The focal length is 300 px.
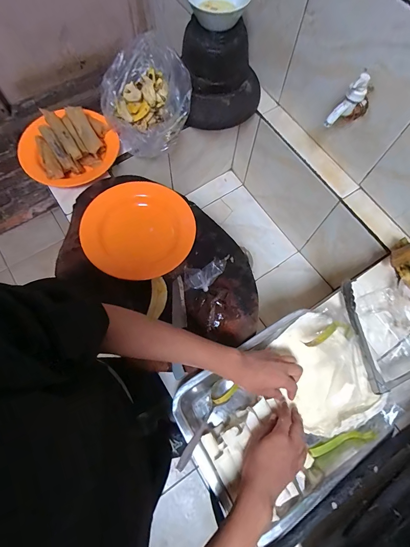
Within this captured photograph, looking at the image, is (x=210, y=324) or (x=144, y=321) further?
(x=210, y=324)

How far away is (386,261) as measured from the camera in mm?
617

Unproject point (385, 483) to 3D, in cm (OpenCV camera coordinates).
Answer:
(27.6, 32.2, 45.1)

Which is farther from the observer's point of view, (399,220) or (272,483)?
(399,220)

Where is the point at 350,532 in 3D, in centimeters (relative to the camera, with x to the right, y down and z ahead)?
(20.5, 36.6, 41.7)

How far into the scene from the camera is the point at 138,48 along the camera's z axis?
674 millimetres

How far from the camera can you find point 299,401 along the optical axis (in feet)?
1.67

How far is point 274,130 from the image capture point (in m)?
0.76

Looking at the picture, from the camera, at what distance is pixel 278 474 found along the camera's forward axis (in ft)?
1.29

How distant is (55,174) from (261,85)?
0.55 metres

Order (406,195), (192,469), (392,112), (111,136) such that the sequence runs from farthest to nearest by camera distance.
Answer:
1. (192,469)
2. (111,136)
3. (406,195)
4. (392,112)

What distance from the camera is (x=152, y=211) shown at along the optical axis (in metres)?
0.60

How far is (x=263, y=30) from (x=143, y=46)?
0.934ft

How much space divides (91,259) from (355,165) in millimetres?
592

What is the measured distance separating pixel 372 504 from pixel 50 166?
2.722 feet

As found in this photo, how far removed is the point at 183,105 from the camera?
0.64m

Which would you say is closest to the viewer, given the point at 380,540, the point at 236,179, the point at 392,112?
the point at 380,540

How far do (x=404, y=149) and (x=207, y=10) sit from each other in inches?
18.21

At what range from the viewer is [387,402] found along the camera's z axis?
18.71 inches

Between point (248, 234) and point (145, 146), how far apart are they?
422mm

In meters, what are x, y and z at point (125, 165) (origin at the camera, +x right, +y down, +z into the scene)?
(-0.193, -0.262, 0.716)

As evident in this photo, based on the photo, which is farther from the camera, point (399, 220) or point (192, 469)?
point (192, 469)

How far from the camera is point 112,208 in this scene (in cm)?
58.9
